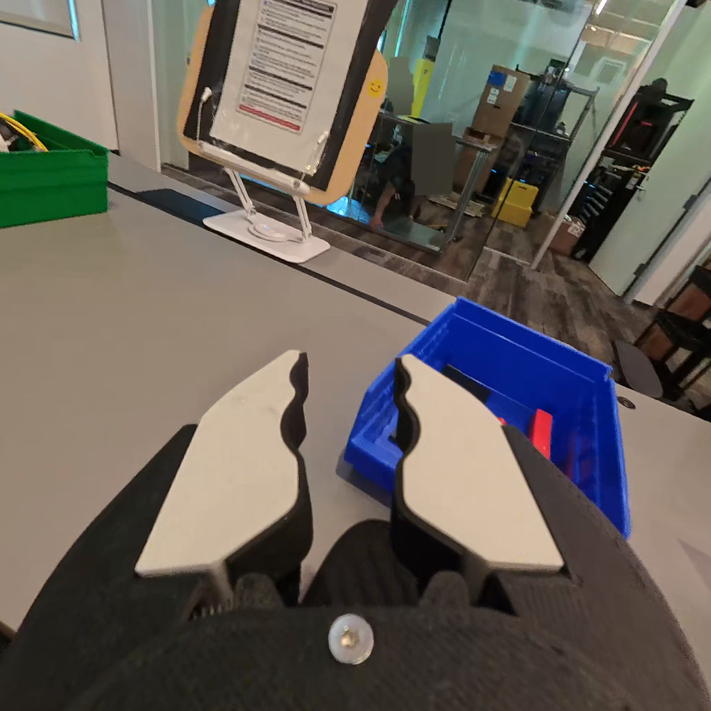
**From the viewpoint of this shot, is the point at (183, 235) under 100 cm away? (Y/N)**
Y

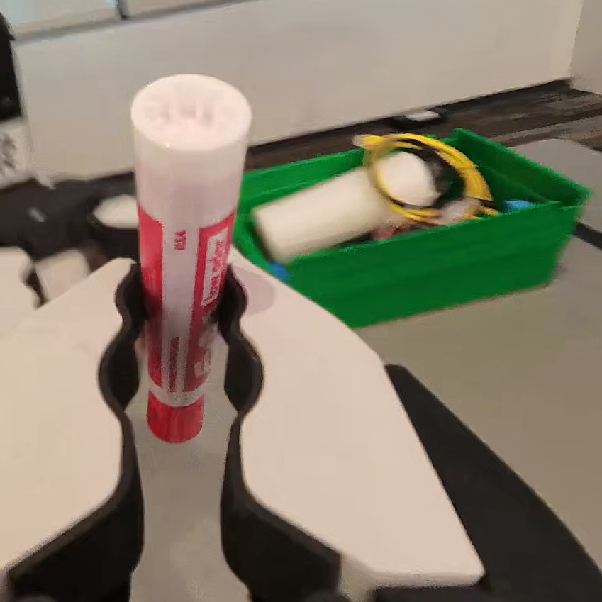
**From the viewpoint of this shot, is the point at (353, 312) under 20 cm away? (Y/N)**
N

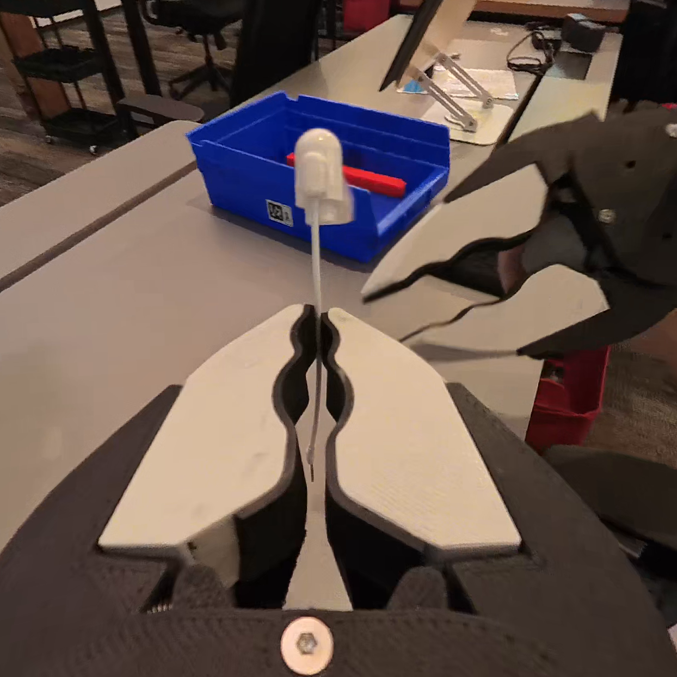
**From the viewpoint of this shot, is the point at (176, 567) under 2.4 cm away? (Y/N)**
N

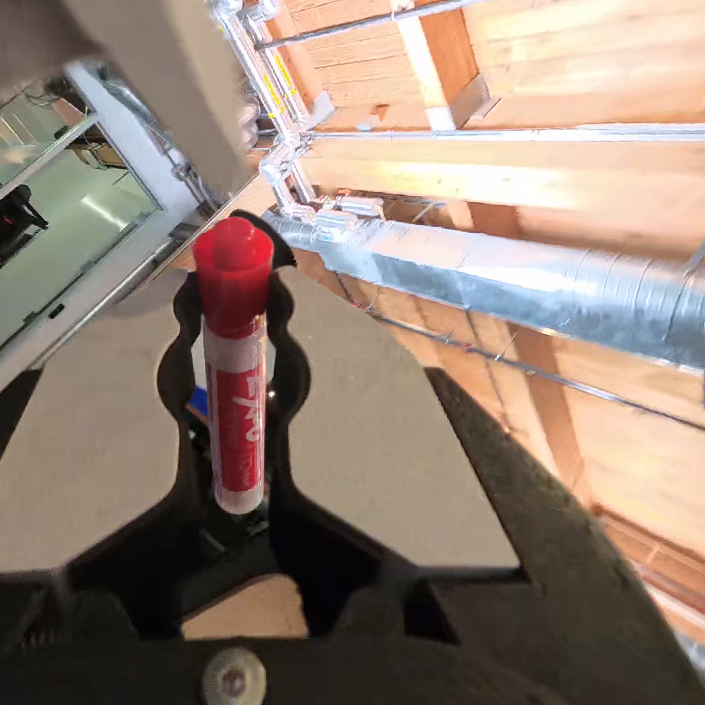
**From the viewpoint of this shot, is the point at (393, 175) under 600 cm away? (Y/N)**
Y

